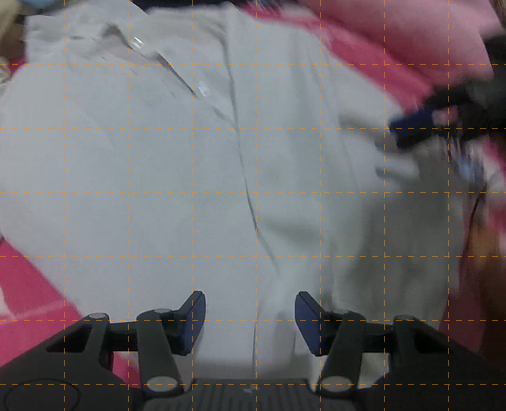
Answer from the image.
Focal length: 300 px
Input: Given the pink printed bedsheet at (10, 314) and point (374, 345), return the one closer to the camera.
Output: That would be point (374, 345).
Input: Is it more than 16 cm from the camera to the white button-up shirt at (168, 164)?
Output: yep
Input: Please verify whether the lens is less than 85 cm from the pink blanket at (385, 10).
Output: yep
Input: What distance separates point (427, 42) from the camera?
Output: The depth is 41.4 cm.
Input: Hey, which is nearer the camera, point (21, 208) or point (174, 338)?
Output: I'd say point (174, 338).
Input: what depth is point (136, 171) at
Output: About 23.8 cm.
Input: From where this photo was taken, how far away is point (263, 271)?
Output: 21.8 cm or so.
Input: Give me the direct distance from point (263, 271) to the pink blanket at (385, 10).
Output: Straight line: 51.6 cm.
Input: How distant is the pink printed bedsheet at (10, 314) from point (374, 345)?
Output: Straight line: 23.4 cm.
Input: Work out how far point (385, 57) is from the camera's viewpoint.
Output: I'd estimate 47.1 cm.
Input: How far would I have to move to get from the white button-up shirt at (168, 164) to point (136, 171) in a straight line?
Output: I'd say 2.8 cm.
